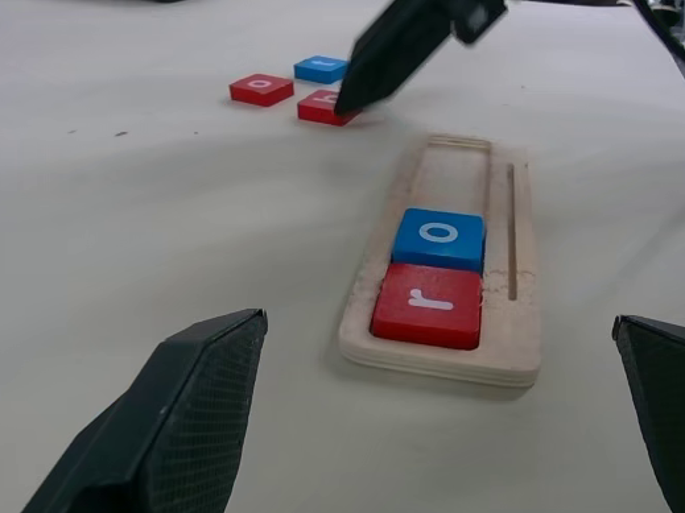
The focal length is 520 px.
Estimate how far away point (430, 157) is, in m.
0.256
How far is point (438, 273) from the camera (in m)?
0.168
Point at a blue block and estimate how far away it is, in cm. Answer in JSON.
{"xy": [433, 239], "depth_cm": 17.9}
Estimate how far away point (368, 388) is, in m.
0.147
